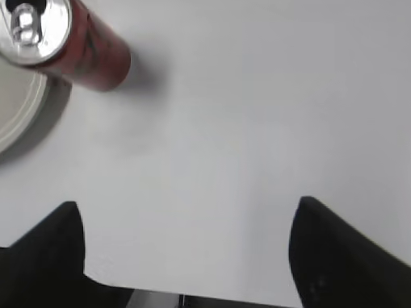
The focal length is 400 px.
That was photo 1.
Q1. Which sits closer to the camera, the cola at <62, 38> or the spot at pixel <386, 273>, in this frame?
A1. spot at pixel <386, 273>

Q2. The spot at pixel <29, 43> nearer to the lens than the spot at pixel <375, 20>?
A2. Yep

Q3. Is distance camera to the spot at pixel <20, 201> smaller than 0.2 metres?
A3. Nope

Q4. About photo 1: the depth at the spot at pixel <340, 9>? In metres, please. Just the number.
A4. 0.348

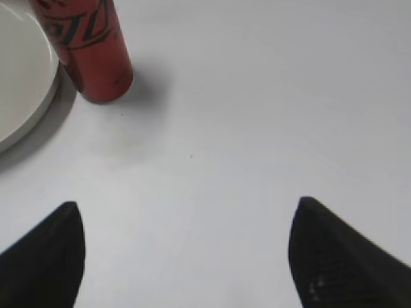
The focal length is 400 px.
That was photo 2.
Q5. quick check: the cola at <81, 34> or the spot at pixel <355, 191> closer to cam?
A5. cola at <81, 34>

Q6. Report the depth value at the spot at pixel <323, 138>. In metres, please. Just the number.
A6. 0.352

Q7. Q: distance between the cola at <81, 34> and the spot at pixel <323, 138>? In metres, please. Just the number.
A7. 0.218

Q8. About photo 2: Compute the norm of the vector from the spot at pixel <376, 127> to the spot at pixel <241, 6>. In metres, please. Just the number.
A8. 0.180

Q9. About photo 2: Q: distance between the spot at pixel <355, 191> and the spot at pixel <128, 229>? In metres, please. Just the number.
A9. 0.189

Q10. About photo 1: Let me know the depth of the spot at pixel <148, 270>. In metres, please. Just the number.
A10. 0.366

